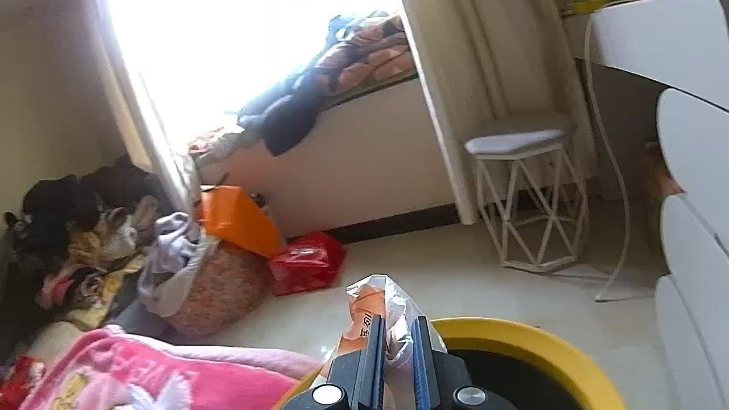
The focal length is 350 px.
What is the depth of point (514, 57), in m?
1.016
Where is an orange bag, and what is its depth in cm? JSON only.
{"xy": [235, 219], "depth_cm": 144.0}
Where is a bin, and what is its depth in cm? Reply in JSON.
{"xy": [571, 356], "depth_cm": 20.9}
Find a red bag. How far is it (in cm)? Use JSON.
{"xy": [307, 262], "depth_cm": 148.5}
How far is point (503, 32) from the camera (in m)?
0.978
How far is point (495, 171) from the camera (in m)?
1.038
